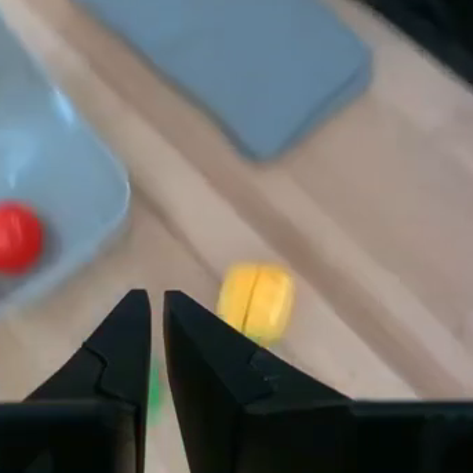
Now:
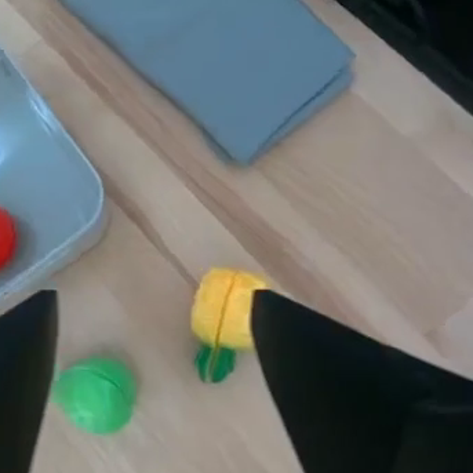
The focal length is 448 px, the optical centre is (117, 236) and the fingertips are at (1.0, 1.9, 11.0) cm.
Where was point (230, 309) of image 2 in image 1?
[255, 303]
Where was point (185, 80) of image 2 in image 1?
[205, 81]
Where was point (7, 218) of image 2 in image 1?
[33, 217]
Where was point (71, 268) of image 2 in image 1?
[97, 264]
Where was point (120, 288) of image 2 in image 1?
[144, 284]
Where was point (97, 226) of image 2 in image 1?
[123, 224]
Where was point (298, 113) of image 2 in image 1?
[318, 111]
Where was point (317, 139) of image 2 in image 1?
[338, 137]
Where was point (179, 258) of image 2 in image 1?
[202, 253]
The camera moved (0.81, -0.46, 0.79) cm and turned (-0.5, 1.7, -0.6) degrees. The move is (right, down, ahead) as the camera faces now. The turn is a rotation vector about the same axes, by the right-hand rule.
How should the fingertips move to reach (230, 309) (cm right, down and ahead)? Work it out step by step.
In image 1: (255, 303)
Lens distortion: small
Without the rotation = (255, 303) rotated by (0.5, -1.7, 0.6) degrees = (240, 300)
Parallax in x = 240 - 230 = 10 px
Pixels from centre = 240 - 117 = 123 px
Depth = (focal length * move right - pixels from centre * move ahead) / parallax = (448 * 0.81 - 123 * 0.79) / 10 = (362.88 - 97.17) / 10 = 265.71 / 10 = 26.6 cm
Right of the camera = (x - centre x) * depth / focal length = (230 - 117) * 26.6 / 448 = 6.7 cm
Down from the camera = (y - centre y) * depth / focal length = (309 - 236) * 26.6 / 448 = 4.3 cm
From the fingertips = (right, down, depth) - fingertips = (6.7, 4.3, 26.6) - (1.0, 1.9, 11.0) = (5.7, 2.4, 15.6) cm
Would closing now pinch that exact spot? no
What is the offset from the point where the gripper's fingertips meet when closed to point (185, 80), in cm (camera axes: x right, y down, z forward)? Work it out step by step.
In image 1: (205, 81)
Lens distortion: small
Without the rotation = (205, 81) rotated by (0.5, -1.7, 0.6) degrees = (193, 78)
Parallax in x = 193 - 185 = 8 px, too small to triangulate
Estimated depth ≈ 33.3 cm
Right of the camera = (x - centre x) * depth / focal length = (185 - 117) * 33.3 / 448 = 5.1 cm
Down from the camera = (y - centre y) * depth / focal length = (80 - 236) * 33.3 / 448 = -11.6 cm
From the fingertips = (right, down, depth) - fingertips = (5.1, -11.6, 33.3) - (1.0, 1.9, 11.0) = (4.1, -13.5, 22.3) cm
Would closing now pinch that exact spot? no
